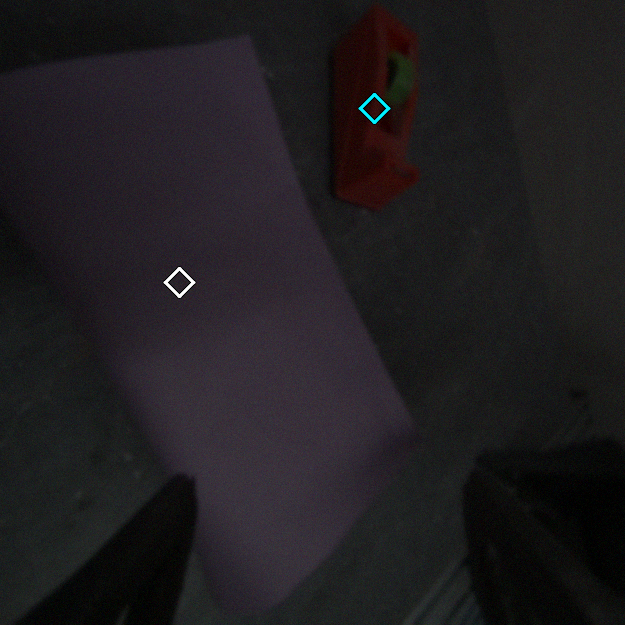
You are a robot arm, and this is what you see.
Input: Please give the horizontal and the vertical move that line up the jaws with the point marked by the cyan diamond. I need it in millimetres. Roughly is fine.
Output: 42 millimeters to the right / 89 millimeters up.
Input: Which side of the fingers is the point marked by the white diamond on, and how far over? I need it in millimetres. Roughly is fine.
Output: 74 millimeters to the left.
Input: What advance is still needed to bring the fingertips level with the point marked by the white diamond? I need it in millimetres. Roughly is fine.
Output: 98 millimeters.
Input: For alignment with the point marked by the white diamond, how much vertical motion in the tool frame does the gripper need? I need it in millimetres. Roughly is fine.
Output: 16 millimeters up.
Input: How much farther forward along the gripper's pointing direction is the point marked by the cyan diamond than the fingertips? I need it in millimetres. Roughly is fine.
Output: 283 millimeters.
